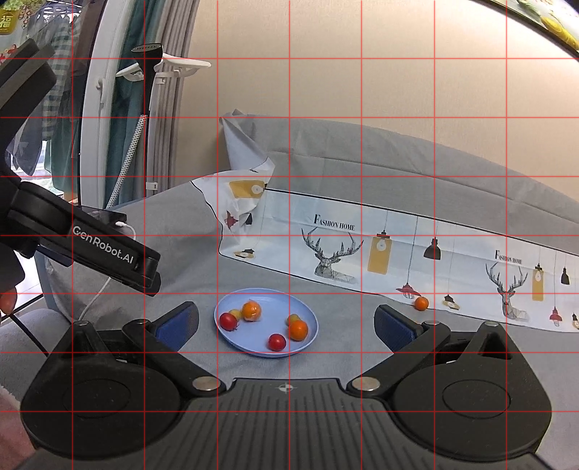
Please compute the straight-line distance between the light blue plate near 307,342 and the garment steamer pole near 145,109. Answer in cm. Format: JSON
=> {"value_cm": 88.0}
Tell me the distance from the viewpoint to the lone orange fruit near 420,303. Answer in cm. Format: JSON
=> {"value_cm": 61.2}
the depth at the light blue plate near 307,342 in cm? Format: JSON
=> {"value_cm": 46.3}
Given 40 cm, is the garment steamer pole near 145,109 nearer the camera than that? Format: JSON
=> {"value": false}
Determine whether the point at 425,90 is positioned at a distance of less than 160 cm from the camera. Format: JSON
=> {"value": true}
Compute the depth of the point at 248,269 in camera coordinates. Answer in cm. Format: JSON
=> {"value_cm": 70.0}
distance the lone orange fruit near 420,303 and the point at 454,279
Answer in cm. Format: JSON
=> {"value_cm": 20.5}
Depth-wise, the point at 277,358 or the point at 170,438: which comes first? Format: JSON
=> {"value": "point at 170,438"}
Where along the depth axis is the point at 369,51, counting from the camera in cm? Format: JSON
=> {"value_cm": 79.2}
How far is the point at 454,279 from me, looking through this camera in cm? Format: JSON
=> {"value_cm": 71.0}
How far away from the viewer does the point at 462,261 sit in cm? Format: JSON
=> {"value_cm": 70.8}
